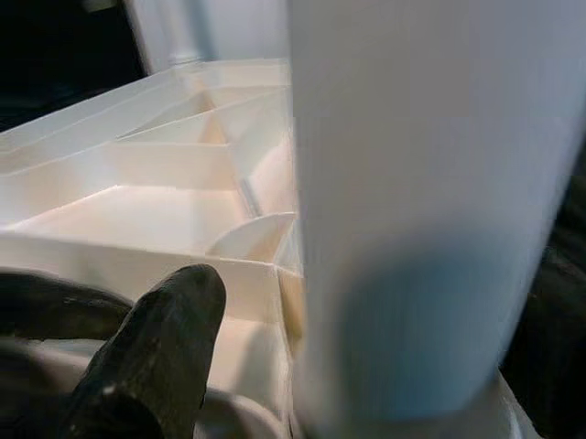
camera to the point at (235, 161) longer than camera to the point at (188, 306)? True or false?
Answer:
True
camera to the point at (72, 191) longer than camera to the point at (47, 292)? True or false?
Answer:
True
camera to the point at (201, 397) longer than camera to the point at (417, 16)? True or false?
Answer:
True
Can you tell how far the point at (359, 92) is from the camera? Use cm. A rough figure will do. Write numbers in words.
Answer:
Six centimetres
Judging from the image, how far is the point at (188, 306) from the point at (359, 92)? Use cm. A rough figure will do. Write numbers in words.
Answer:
Five centimetres
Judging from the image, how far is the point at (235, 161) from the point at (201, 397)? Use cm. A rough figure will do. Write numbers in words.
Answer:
Twenty-four centimetres
